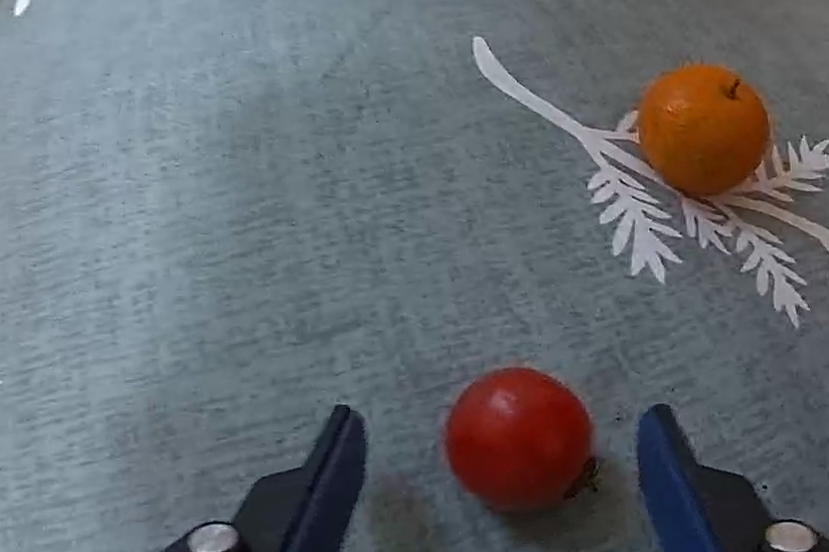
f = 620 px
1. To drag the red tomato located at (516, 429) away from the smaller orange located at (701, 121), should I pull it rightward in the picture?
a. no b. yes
a.
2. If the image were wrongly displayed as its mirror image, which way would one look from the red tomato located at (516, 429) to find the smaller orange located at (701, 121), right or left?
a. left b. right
a.
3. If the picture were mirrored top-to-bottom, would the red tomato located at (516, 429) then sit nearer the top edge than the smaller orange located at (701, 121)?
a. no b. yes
b.
